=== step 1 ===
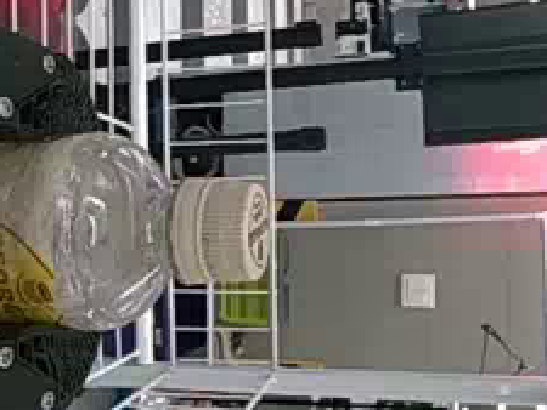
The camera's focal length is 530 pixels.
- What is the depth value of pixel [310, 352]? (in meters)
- ~2.00 metres
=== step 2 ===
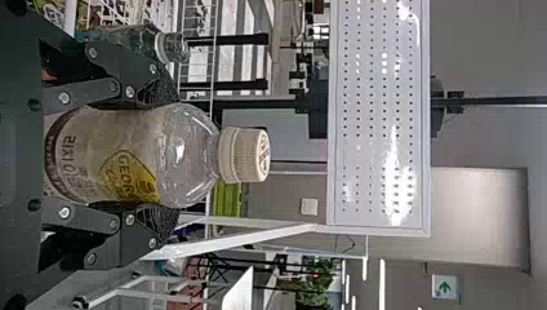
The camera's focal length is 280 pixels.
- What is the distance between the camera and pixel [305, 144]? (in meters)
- ~2.22 metres
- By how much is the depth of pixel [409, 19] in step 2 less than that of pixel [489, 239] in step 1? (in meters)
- 1.31 metres
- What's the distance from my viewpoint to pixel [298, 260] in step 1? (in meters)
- ~2.02 metres
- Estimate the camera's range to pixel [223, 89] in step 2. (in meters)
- ~1.84 metres
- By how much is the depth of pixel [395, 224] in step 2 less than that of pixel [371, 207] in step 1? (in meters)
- 1.48 metres
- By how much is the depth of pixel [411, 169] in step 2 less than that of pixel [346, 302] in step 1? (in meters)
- 1.44 metres
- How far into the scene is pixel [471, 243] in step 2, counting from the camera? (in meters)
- ~1.95 metres
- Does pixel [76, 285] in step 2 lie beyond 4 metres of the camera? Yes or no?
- No
